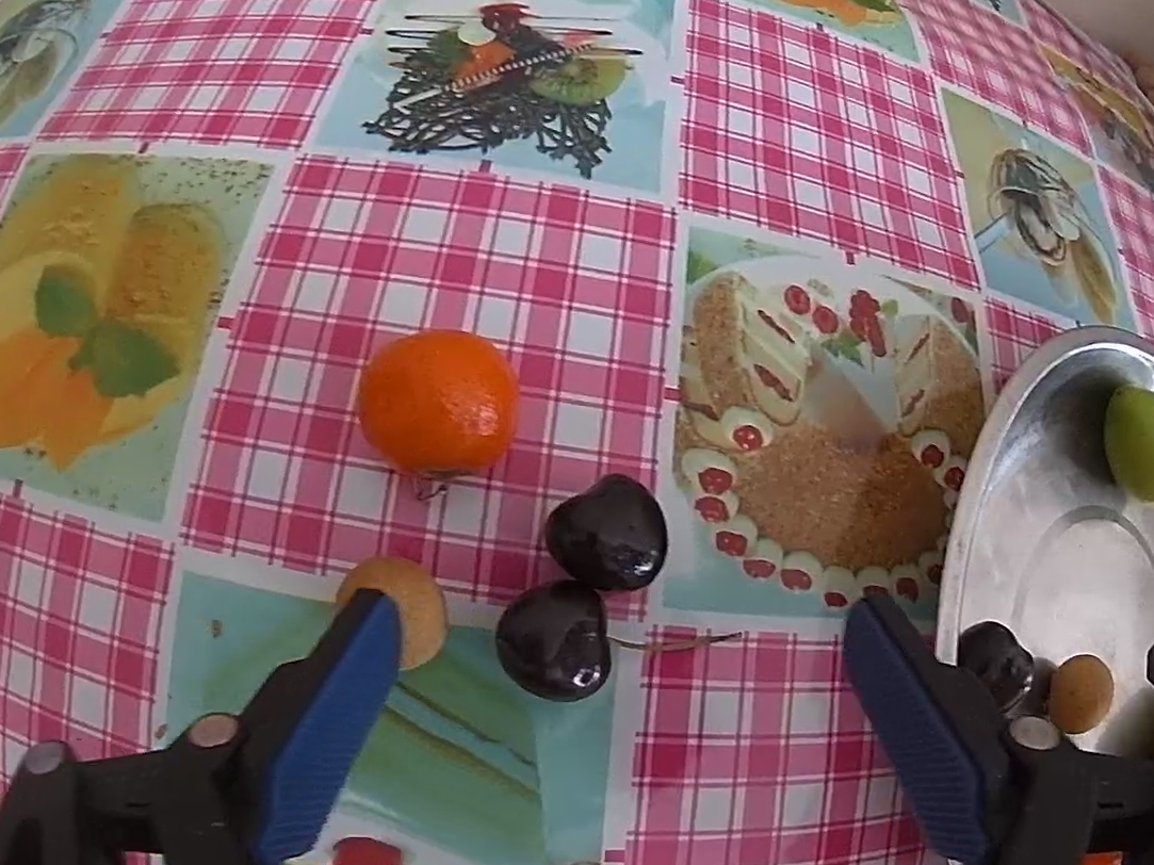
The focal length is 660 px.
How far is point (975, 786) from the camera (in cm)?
6.1
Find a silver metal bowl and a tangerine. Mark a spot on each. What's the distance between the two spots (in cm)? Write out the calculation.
Silver metal bowl: pixel (1058, 553), depth ≈ 19.1 cm
Tangerine: pixel (436, 400), depth ≈ 13.2 cm
Difference across the image ≈ 20.1 cm
Depth difference = 19.1 - 13.2 = 5.9 cm
Total distance = sqrt(difference across the image^2 + depth difference^2) = sqrt(20.1^2 + 5.9^2) = 20.9 cm
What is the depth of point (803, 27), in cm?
24.4
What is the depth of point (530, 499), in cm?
16.1
